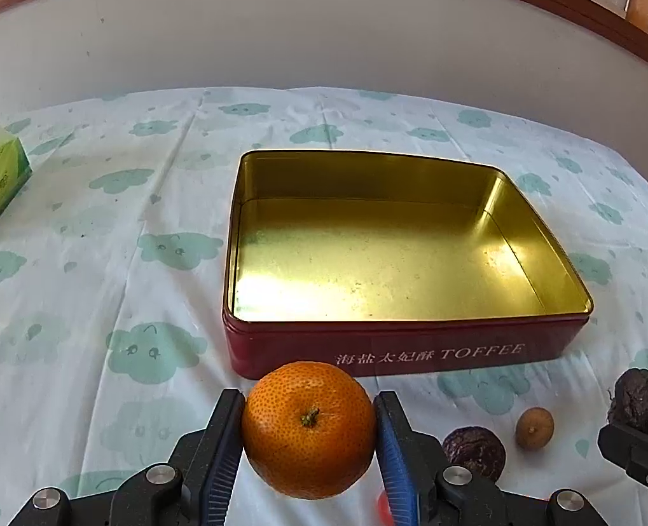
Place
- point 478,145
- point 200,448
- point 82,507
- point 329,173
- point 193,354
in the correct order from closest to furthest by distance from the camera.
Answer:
point 82,507, point 200,448, point 193,354, point 329,173, point 478,145

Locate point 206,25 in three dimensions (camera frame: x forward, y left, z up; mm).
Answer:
(583, 201, 429)

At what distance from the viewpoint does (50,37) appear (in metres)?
0.536

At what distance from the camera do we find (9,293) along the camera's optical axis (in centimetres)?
23.7

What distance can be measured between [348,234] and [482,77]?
56.8 centimetres

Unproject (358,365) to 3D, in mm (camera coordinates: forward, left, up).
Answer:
(213, -20, -57)

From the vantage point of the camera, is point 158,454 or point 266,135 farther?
point 266,135

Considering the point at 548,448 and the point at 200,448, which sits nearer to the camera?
the point at 200,448

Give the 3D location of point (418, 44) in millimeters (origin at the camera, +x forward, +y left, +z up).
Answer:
(625, -174, 405)

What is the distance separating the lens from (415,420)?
20.5 cm

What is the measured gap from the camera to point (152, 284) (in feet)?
0.852

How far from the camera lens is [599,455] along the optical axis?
0.188 meters

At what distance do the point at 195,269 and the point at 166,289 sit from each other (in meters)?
0.027

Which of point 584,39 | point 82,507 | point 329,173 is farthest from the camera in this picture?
point 584,39

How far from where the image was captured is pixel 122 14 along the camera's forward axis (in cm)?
54.3

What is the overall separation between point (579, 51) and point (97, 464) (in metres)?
0.968

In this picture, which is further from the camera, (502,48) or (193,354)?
(502,48)

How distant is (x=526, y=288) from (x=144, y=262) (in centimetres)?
30.6

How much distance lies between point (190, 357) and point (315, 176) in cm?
18.6

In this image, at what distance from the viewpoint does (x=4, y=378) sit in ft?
0.612

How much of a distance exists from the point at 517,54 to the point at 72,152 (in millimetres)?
775

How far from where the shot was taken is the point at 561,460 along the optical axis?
0.614 ft

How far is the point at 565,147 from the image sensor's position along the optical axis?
56.1 cm
